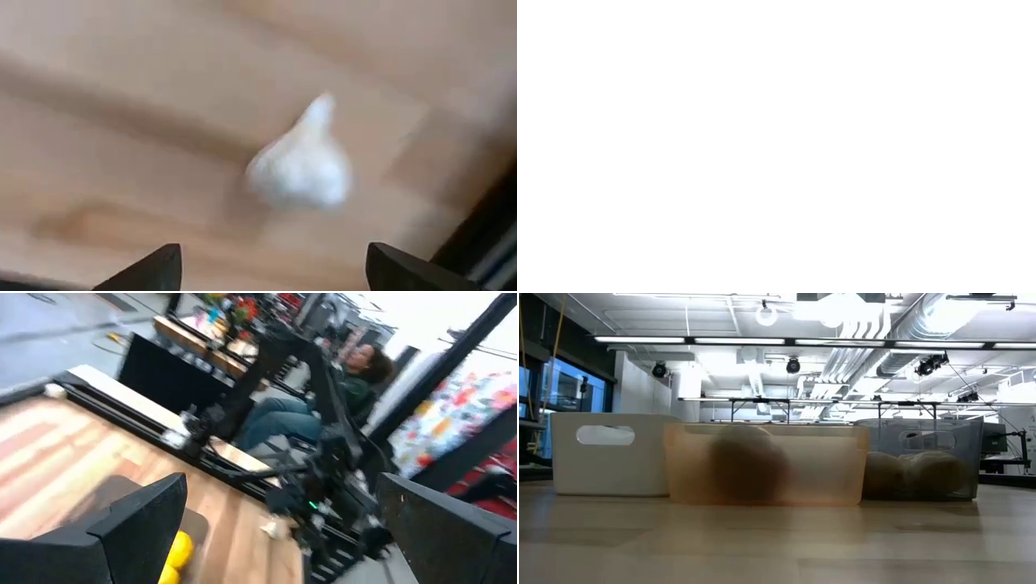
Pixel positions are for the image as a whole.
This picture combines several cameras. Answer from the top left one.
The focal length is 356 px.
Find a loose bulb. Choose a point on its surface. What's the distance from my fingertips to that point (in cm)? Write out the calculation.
Where the fingertips would meet: pixel (284, 259), depth ≈ 10.9 cm
Loose bulb: pixel (301, 164), depth ≈ 11.4 cm
Forward = object depth - fingertip depth = 11.4 - 10.9 = 0.5 cm
Right of the fingertips ≈ 0.6 cm
Down from the fingertips ≈ -2.9 cm
Total distance = √(forward² + right² + down²) = √(0.5² + 0.6² + (-2.9)²) = 3.0 cm
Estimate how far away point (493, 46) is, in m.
0.120
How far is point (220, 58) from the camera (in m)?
0.113
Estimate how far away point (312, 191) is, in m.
0.114
